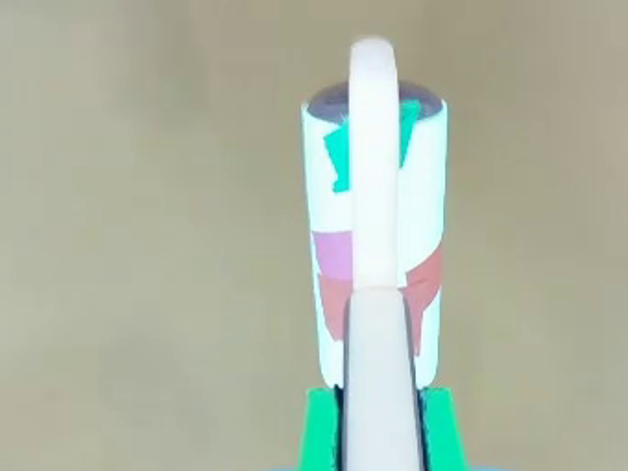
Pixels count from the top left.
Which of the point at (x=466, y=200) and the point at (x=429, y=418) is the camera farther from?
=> point at (x=466, y=200)
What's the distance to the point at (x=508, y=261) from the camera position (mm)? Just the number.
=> 438
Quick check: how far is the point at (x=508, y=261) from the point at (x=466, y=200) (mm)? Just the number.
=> 52
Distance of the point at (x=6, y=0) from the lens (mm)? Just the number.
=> 419
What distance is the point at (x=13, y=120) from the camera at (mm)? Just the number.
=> 437
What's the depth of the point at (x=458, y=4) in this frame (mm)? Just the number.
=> 404
